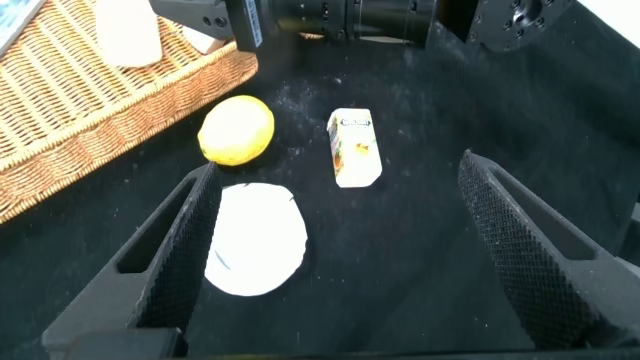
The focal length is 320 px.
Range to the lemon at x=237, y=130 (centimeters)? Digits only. 31.4
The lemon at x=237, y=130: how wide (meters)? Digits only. 0.080
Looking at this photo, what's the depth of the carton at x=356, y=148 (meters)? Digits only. 0.343
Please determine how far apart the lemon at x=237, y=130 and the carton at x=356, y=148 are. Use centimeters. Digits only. 12.4
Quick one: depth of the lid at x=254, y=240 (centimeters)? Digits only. 30.1
